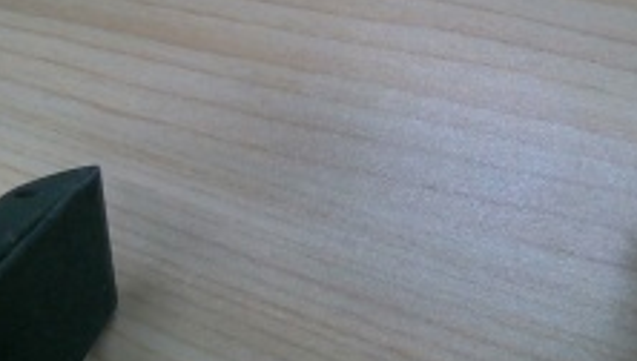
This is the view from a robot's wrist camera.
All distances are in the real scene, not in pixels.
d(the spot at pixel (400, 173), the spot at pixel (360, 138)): 9 millimeters
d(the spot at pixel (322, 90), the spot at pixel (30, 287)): 62 millimeters
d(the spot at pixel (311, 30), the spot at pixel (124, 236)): 51 millimeters
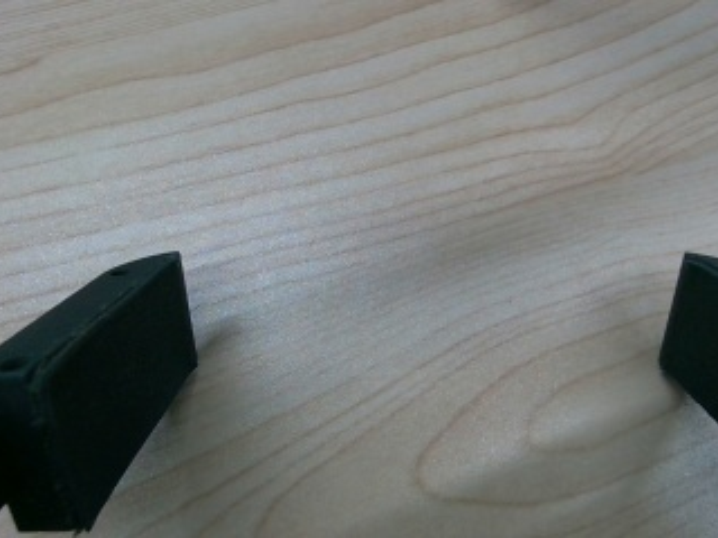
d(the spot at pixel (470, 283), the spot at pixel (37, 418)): 76 millimeters
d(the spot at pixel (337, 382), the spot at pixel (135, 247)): 54 millimeters
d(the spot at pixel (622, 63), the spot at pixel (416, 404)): 105 millimeters
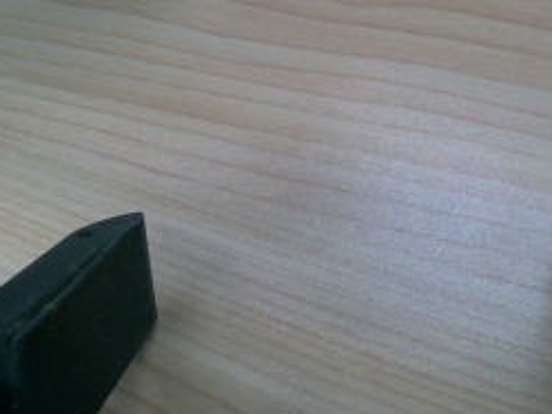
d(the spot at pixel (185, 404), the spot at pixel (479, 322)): 59 millimeters
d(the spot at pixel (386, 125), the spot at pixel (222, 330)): 61 millimeters
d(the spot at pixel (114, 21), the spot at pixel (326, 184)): 80 millimeters
